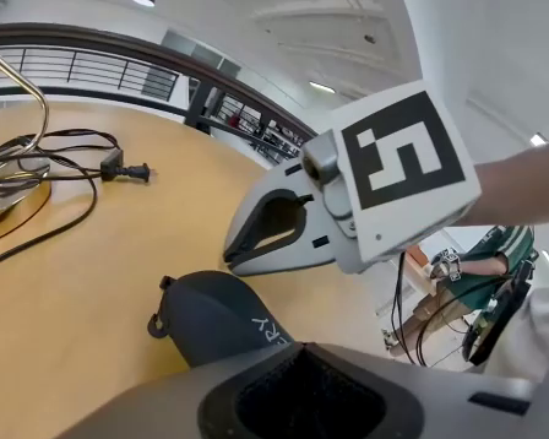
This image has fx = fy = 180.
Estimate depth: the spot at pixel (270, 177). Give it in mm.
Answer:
164
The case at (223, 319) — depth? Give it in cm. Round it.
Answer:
10
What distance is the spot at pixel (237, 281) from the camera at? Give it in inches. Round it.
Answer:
5
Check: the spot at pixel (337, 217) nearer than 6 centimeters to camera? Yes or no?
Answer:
No
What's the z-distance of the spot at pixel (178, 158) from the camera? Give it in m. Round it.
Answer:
0.38
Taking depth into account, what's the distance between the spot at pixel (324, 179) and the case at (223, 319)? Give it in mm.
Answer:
108
